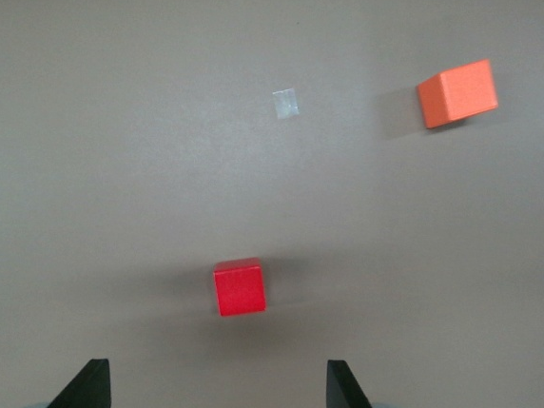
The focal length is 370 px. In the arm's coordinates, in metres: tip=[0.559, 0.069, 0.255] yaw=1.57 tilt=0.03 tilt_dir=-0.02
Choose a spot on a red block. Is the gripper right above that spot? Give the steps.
Red block: at (238, 278)
Spot straight below the gripper: (233, 264)
Gap right in the picture ≈ 0.005 m
Gap up in the picture ≈ -0.012 m
Picture right, in the arm's axes = (cos(yaw), sin(yaw)) = (cos(1.57), sin(1.57)) = (0.001, 1.000)
Picture up, in the arm's axes = (-sin(yaw), cos(yaw)) = (-1.000, 0.001)
Move = gap right × picture right + gap up × picture up = 0.005 × (0.001, 1.000) + (-0.012) × (-1.000, 0.001) = (0.012, 0.005) m
Target = tip + move = (0.559, 0.069) + (0.012, 0.005) = (0.571, 0.074) m
Length of the move = √(0.012² + 0.005²) = 0.013 m
Lined up (within 0.02 m)? 0.013 < 0.02, so yes
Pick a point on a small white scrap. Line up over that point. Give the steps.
Small white scrap: at (284, 99)
Spot straight below the gripper: (233, 264)
Gap right in the picture ≈ 0.059 m
Gap up in the picture ≈ 0.174 m
Picture right, in the arm's axes = (cos(yaw), sin(yaw)) = (cos(1.57), sin(1.57)) = (0.001, 1.000)
Picture up, in the arm's axes = (-sin(yaw), cos(yaw)) = (-1.000, 0.001)
Move = gap right × picture right + gap up × picture up = 0.059 × (0.001, 1.000) + 0.174 × (-1.000, 0.001) = (-0.174, 0.059) m
Target = tip + move = (0.559, 0.069) + (-0.174, 0.059) = (0.385, 0.128) m
Length of the move = √((-0.174)² + 0.059²) = 0.184 m
Lined up to begin with (within 0.02 m)? 0.184 ≥ 0.02, so no
